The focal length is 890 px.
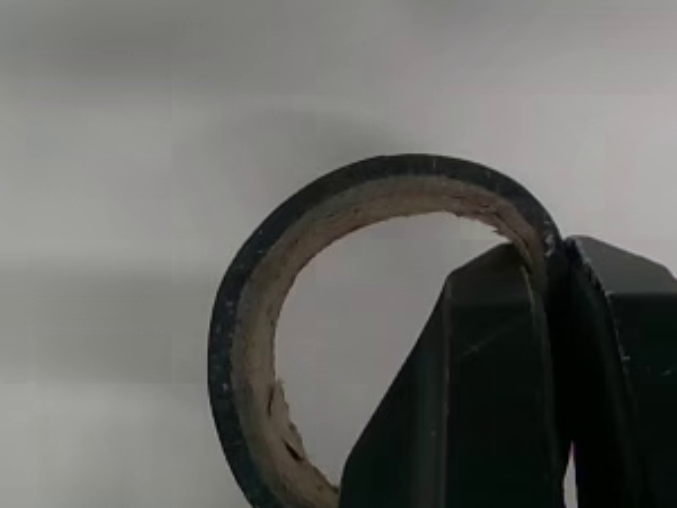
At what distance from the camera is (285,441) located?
9.3 cm

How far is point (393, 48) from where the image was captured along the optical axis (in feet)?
0.463

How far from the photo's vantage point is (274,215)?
9.3 cm

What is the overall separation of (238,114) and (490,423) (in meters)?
0.090

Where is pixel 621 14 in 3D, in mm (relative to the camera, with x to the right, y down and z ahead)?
(45, -39, 136)

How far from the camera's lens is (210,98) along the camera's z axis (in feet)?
0.474

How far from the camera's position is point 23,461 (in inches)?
5.44

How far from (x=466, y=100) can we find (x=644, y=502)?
0.089 meters

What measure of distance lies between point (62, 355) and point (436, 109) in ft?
0.223

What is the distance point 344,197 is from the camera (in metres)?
0.092

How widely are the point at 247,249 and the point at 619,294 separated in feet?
0.127

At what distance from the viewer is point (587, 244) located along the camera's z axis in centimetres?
8.8

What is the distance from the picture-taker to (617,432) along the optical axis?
0.065 metres

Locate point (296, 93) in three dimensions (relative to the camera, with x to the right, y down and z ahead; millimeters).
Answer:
(-6, -26, 142)
